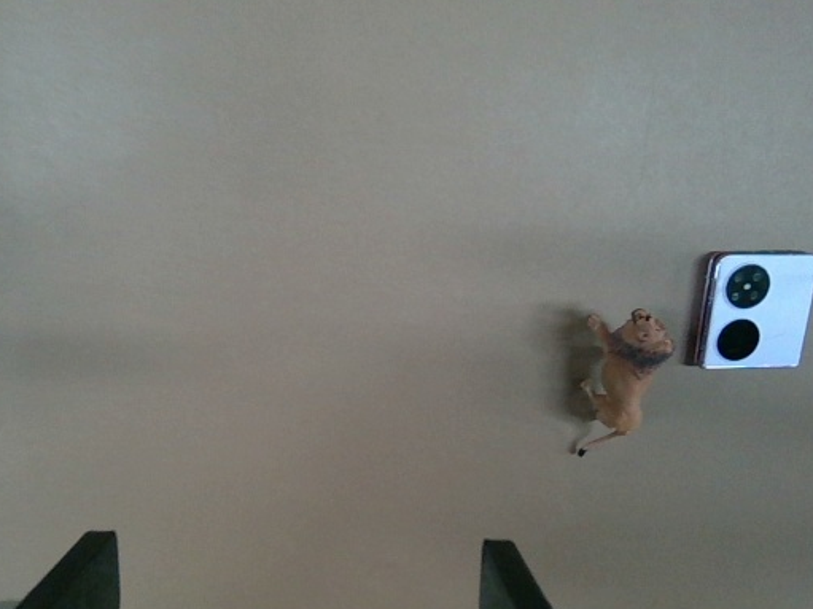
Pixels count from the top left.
* **finger alignment to the lion:** right: 20.2 centimetres, up: 3.9 centimetres
* **the lion along-axis offset from fingertips:** 23.1 centimetres
